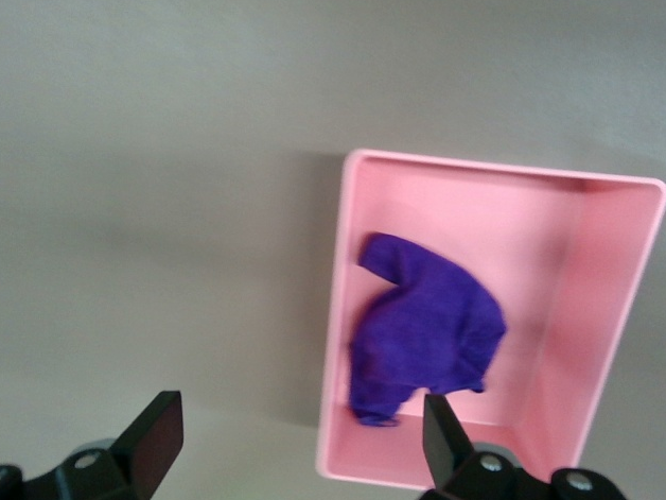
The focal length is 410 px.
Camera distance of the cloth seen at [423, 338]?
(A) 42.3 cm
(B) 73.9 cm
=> (A) 42.3 cm
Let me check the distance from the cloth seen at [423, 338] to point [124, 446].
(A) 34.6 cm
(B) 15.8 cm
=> (A) 34.6 cm
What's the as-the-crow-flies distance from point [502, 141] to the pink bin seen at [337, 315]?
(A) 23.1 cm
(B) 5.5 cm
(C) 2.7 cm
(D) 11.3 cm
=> (A) 23.1 cm
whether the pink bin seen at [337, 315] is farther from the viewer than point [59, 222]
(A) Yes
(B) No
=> (B) No
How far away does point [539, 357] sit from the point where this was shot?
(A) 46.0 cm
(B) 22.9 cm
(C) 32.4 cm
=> (A) 46.0 cm
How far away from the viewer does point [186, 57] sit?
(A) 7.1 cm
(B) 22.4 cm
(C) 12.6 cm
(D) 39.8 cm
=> (D) 39.8 cm
